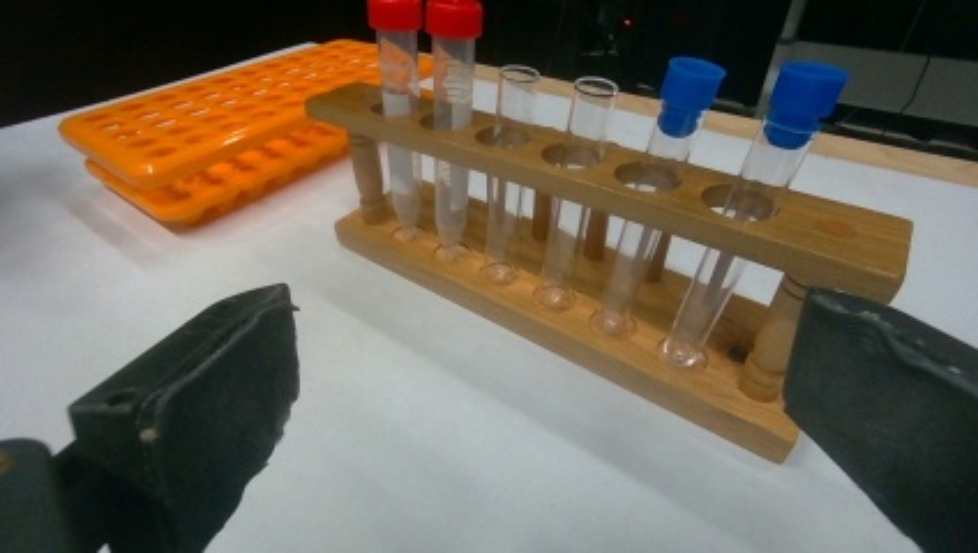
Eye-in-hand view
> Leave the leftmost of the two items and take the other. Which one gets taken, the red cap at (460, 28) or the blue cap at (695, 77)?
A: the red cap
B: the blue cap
B: the blue cap
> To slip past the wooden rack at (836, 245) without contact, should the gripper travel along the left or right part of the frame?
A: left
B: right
A: left
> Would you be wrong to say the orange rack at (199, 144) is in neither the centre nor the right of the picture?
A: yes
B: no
B: no
